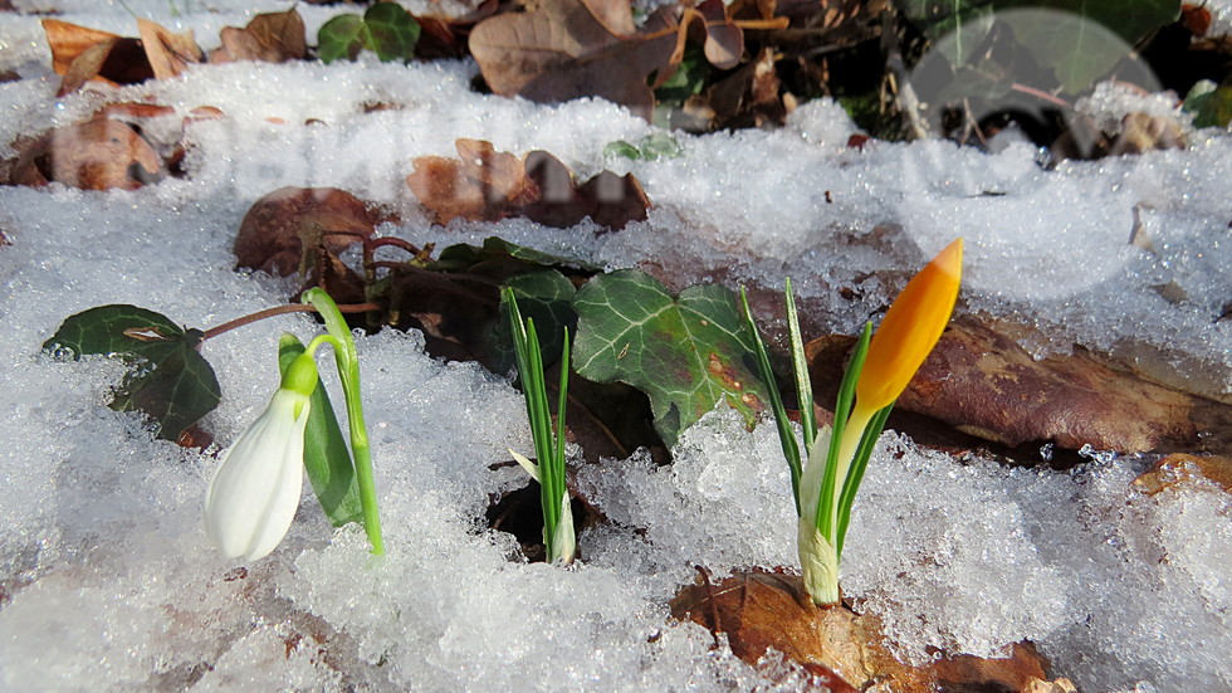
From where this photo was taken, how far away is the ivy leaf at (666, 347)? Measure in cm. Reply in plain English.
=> Measured from the camera, the ivy leaf at (666, 347) is 19.2 centimetres away.
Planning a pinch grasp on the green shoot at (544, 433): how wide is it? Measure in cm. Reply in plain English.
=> To grasp the green shoot at (544, 433), the gripper must open about 0.9 centimetres.
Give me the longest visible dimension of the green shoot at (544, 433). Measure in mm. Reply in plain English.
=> The longest visible dimension of the green shoot at (544, 433) is 45 millimetres.
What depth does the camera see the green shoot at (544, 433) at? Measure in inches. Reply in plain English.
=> From the viewpoint of this photo, the green shoot at (544, 433) is 6.2 inches away.
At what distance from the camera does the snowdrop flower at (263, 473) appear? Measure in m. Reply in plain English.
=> The snowdrop flower at (263, 473) appears at a camera distance of 0.131 metres.
